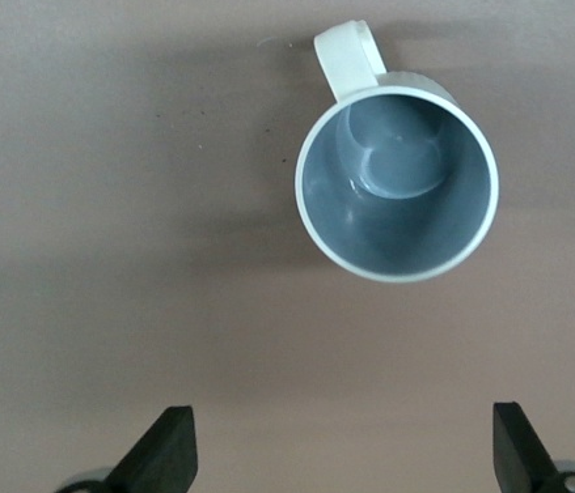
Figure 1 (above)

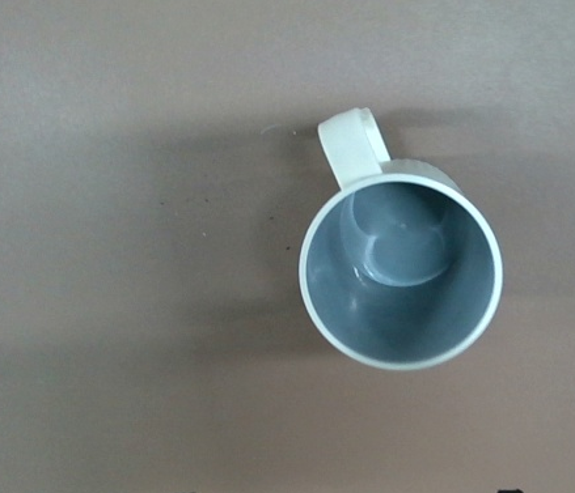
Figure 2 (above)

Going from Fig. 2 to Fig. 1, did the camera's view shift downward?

yes

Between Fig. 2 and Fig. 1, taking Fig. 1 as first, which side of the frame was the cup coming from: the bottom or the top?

the top

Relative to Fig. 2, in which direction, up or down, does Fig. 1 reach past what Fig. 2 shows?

down

